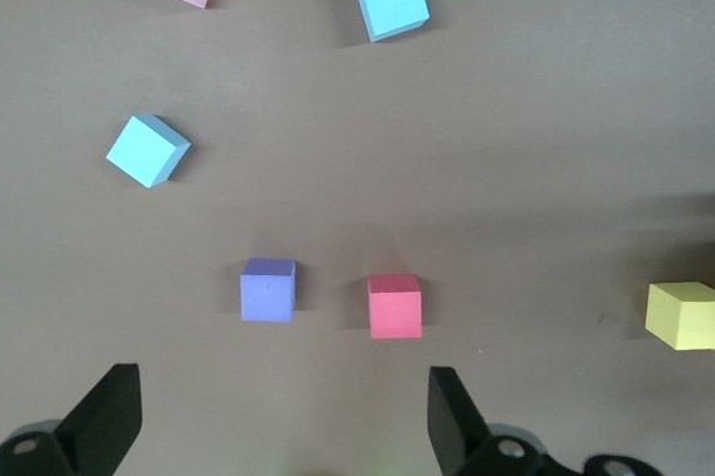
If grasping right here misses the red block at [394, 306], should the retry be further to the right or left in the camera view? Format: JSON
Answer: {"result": "right"}
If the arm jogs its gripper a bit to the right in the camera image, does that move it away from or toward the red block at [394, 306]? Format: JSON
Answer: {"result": "toward"}
